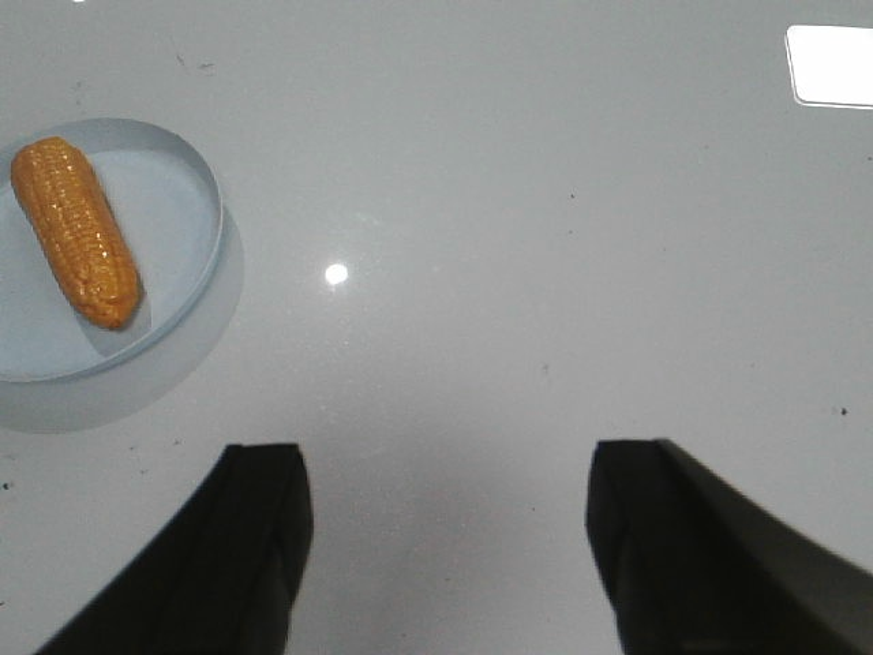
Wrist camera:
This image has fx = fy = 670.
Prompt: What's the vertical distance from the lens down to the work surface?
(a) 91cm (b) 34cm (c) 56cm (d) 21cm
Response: b

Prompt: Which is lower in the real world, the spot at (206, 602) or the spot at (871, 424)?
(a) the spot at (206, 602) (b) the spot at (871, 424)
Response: b

